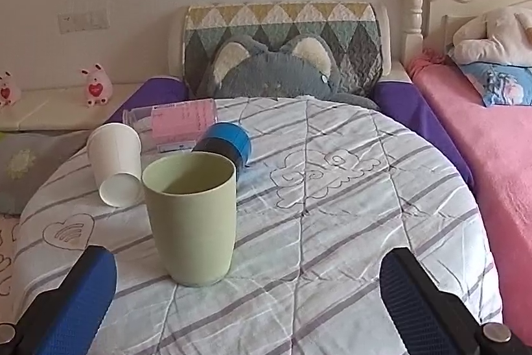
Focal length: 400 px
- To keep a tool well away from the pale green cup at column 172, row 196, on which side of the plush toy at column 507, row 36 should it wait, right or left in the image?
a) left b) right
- b)
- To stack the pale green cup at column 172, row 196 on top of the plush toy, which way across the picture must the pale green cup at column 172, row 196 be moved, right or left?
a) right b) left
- a)
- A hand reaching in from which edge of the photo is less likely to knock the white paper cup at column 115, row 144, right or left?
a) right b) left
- a)
